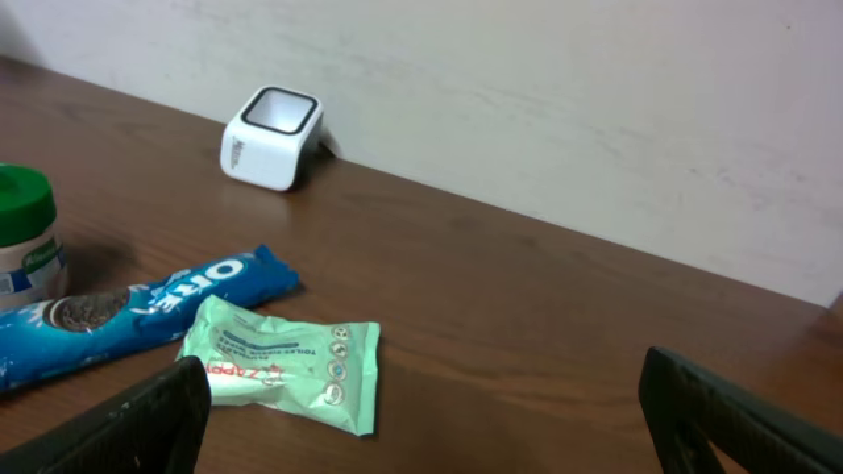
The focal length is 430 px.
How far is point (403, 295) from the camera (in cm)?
39.4
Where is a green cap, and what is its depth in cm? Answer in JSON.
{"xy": [28, 206], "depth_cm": 24.5}
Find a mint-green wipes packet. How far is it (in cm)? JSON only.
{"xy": [297, 368], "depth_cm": 25.8}
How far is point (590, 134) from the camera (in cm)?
55.2
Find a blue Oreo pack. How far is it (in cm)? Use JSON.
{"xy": [74, 331], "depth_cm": 24.6}
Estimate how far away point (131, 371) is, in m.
0.263
